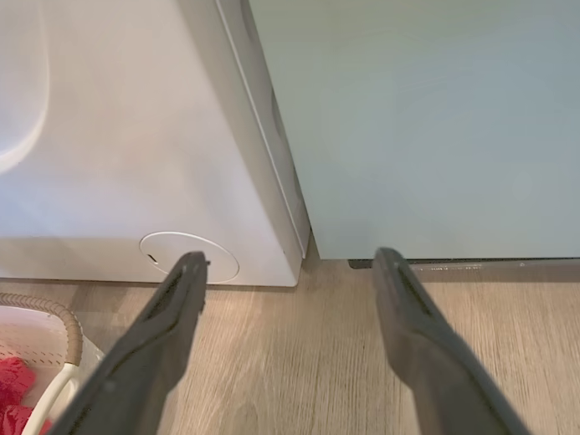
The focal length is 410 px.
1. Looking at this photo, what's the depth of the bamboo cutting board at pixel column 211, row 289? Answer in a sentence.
I can't see the bamboo cutting board here.
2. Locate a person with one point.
This photo doesn't show any person.
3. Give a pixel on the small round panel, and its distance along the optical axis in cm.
column 165, row 250, 44.6 cm
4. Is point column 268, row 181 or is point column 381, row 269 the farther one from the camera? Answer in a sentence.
It would be point column 268, row 181.
